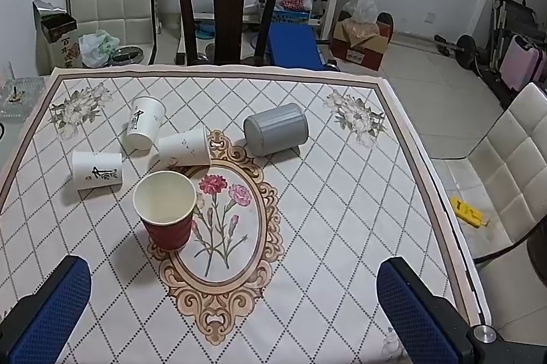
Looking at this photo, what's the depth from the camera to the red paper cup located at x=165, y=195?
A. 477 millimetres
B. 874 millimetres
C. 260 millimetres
A

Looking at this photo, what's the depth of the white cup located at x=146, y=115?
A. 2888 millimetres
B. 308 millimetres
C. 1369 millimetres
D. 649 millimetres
D

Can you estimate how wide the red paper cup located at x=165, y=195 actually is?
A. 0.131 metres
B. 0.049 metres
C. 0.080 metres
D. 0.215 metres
C

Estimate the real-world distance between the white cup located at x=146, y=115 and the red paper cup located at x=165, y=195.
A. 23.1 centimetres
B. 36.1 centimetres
A

